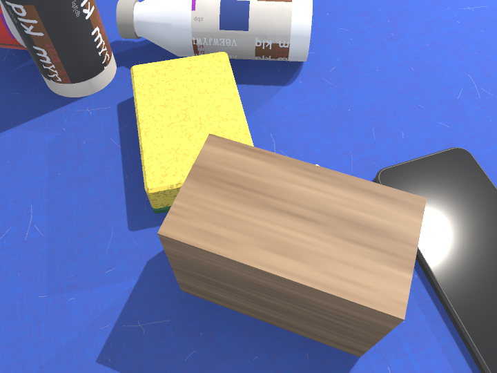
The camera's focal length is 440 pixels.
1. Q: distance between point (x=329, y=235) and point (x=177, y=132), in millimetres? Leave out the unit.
140
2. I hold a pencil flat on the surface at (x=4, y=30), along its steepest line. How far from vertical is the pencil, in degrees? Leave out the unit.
0
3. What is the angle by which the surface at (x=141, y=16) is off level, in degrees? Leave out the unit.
47
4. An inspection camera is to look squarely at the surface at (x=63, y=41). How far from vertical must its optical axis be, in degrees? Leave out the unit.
90
